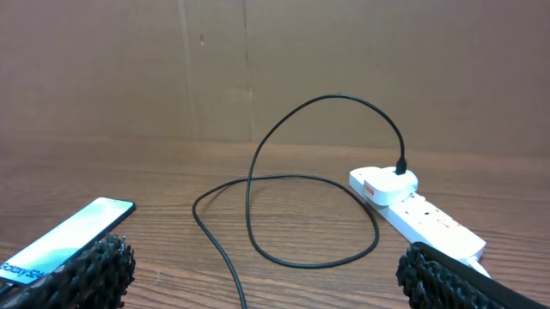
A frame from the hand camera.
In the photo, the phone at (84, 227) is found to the left of the gripper.
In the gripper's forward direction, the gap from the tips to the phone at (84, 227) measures 23 cm.
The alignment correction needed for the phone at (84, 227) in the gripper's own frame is 26 cm left and 18 cm down.
